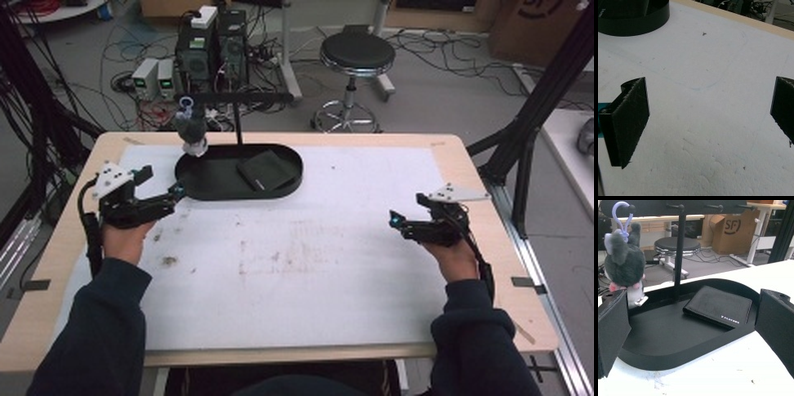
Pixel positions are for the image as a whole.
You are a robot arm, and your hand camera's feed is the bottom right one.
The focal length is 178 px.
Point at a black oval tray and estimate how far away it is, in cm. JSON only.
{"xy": [667, 343], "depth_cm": 27.2}
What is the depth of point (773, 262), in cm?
137.3
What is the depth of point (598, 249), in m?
2.444
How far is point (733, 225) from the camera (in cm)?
243.1
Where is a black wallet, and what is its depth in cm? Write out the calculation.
Location: (718, 307)
Edges: (692, 298), (748, 315)
Size in pixels = sqrt((748 - 692)^2 + (315 - 298)^2) = 59 px
Actual size ≈ 10.8 cm
Distance = focal length * actual size / size in pixels = 178 * 10.8 / 59 = 32.6 cm
